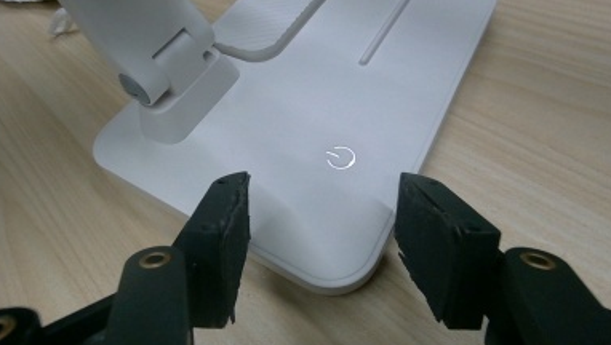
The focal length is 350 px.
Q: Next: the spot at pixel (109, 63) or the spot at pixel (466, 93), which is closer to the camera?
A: spot at pixel (109, 63)
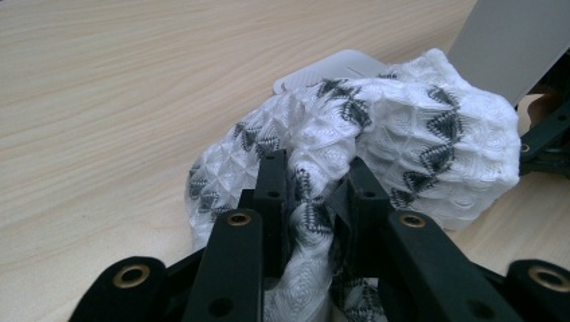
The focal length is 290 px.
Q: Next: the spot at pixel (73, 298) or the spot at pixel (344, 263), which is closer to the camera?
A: spot at pixel (344, 263)
